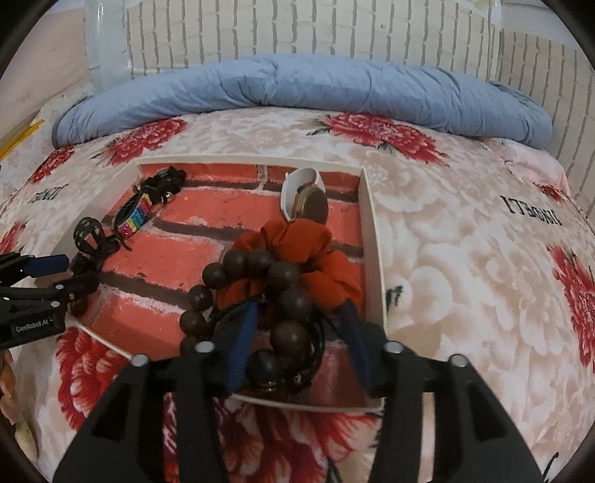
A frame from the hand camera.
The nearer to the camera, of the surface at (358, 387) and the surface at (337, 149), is the surface at (358, 387).
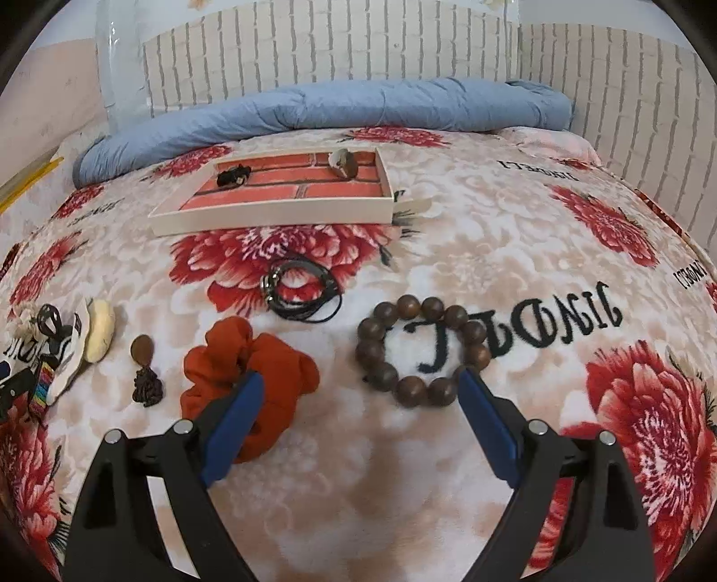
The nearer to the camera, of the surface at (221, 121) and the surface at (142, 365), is the surface at (142, 365).
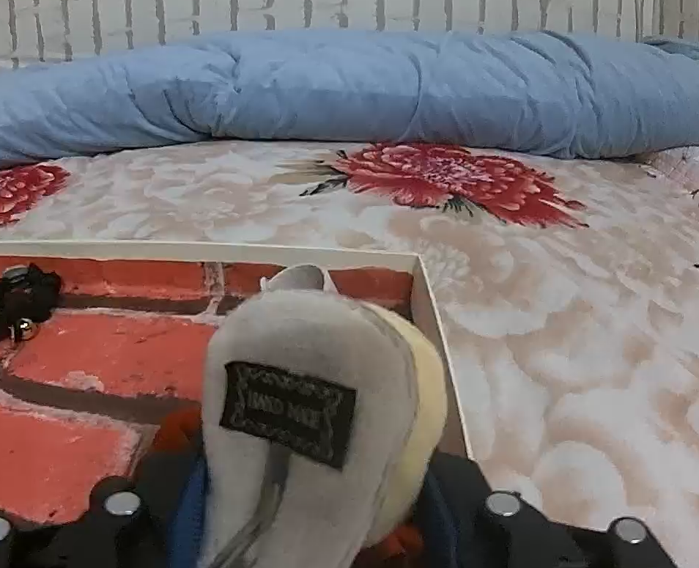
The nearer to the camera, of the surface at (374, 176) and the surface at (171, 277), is the surface at (171, 277).
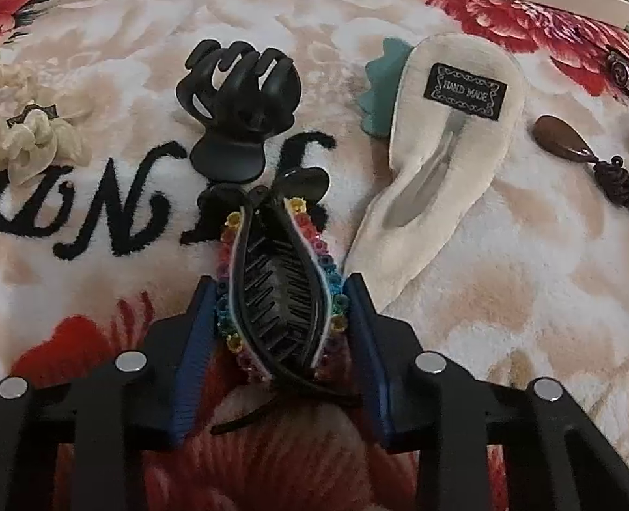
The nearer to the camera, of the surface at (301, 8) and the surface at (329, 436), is the surface at (329, 436).
